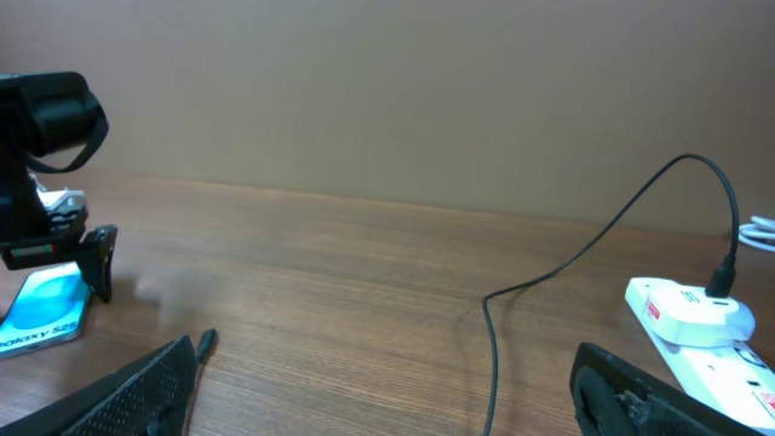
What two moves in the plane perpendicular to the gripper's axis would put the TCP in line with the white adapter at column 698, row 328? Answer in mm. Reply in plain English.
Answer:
The sideways and vertical offset from the gripper's axis to the white adapter at column 698, row 328 is 246 millimetres to the right and 136 millimetres down.
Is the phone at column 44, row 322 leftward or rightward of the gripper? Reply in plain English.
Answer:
With respect to the fingers, the phone at column 44, row 322 is located on the left.
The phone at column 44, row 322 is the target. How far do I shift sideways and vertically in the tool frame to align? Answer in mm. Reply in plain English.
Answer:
The alignment correction needed for the phone at column 44, row 322 in gripper coordinates is 325 millimetres to the left and 175 millimetres down.
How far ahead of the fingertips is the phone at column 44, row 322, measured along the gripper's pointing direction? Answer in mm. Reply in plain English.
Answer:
The approach depth from the fingertips to the phone at column 44, row 322 is about 221 millimetres.
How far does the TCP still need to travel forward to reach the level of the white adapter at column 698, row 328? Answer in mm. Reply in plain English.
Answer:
Along the tool axis, the white adapter at column 698, row 328 sits beyond the tool tip by 172 millimetres.
